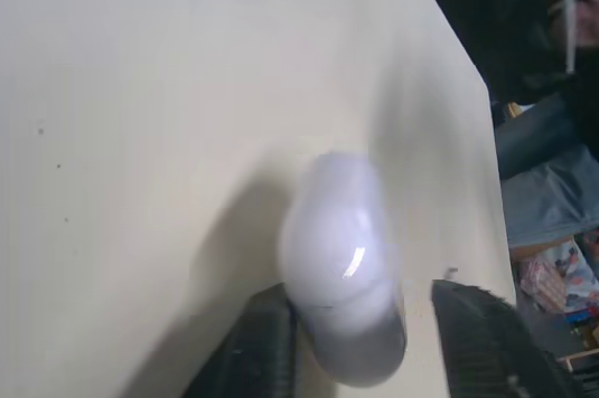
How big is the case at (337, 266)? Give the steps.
True span ≈ 4.7 cm
Edge pixels: (317, 158), (359, 385)
Span in pixels = √((359 - 317)² + (385 - 158)²) = 231 px
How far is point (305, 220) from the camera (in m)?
0.075
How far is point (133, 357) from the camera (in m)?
0.074
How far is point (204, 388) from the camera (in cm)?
6.4
